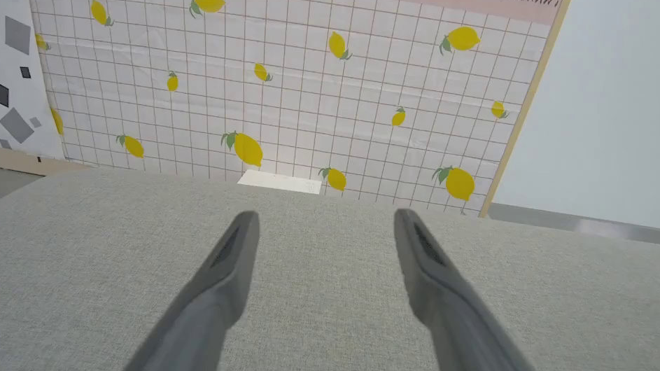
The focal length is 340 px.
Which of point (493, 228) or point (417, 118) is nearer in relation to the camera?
point (493, 228)

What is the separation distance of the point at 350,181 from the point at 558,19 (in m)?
0.535

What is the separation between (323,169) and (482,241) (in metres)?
0.528

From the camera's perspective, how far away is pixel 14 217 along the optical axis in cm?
29.7

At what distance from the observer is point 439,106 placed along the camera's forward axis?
775 mm

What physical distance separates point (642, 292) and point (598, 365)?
14.7 centimetres

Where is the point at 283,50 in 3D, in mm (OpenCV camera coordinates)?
(-100, -292, 746)

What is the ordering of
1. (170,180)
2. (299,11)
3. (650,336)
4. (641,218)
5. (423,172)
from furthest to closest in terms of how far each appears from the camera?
(641,218) → (423,172) → (299,11) → (170,180) → (650,336)

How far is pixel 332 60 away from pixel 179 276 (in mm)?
611

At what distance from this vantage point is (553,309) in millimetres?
293

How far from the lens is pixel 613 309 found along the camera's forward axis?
30.7 centimetres

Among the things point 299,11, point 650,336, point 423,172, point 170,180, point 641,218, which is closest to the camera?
point 650,336

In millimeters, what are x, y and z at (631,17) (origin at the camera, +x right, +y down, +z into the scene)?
(710, -397, 826)

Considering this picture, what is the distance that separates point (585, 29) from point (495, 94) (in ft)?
1.057

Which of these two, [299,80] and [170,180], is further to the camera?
[299,80]

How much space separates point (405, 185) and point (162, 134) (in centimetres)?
61.8

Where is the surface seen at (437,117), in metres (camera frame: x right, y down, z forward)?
(0.238, -0.153, 0.786)

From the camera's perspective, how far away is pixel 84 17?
0.730 metres

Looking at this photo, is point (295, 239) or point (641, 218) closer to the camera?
point (295, 239)

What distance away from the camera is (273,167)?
2.844ft

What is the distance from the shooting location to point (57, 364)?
18.0 centimetres

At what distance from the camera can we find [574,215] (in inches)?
41.58

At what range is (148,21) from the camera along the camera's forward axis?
2.397 ft
